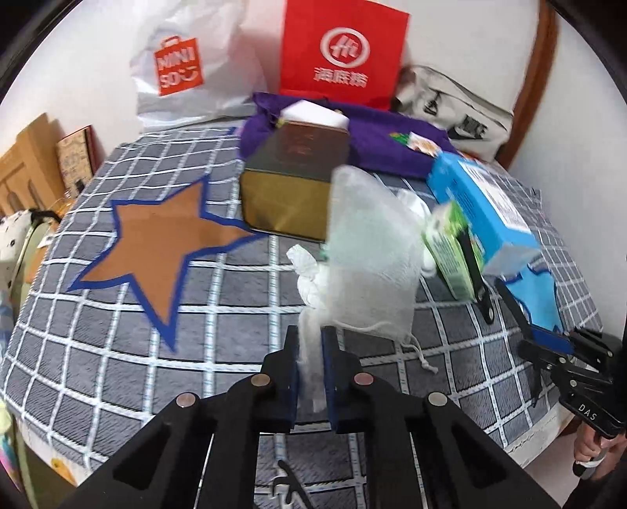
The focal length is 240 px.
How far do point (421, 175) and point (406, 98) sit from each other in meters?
0.262

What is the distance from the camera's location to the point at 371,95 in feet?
1.205

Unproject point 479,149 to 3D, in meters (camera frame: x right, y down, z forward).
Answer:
(0.410, -0.298, 0.419)

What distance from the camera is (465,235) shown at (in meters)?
0.172

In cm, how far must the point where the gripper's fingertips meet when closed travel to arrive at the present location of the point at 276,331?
3.2

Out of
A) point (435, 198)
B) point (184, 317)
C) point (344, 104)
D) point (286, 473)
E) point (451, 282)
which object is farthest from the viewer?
point (344, 104)

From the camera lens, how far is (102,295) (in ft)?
0.478

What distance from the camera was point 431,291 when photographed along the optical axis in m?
0.189

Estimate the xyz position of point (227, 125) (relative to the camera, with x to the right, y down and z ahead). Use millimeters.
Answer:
(-139, -248, 335)

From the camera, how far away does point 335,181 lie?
0.146 m

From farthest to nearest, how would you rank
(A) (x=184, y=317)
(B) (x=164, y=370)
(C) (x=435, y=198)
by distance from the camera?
(C) (x=435, y=198), (A) (x=184, y=317), (B) (x=164, y=370)

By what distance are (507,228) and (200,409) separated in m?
0.272

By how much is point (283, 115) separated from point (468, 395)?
0.377 metres

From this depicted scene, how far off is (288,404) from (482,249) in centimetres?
23.1

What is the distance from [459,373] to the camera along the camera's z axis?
0.149 m

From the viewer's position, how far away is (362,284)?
0.433 ft

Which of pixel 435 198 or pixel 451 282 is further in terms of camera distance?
pixel 435 198

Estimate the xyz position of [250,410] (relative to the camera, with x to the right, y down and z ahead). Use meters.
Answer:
(-0.017, 0.041, 0.061)

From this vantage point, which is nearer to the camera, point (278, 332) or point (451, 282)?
point (278, 332)

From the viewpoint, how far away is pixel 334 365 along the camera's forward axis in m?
0.086

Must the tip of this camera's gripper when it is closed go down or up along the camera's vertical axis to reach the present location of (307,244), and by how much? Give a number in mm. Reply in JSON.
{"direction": "up", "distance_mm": 58}

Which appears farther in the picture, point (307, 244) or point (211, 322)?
point (307, 244)

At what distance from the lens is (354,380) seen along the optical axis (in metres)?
0.075

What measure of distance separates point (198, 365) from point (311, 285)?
0.290 feet

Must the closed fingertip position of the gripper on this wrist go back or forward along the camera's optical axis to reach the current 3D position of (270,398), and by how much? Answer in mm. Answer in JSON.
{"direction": "back", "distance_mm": 59}

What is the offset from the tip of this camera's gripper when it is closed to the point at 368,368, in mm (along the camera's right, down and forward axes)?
(39, 29, 16)

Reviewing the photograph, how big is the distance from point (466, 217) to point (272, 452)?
275mm
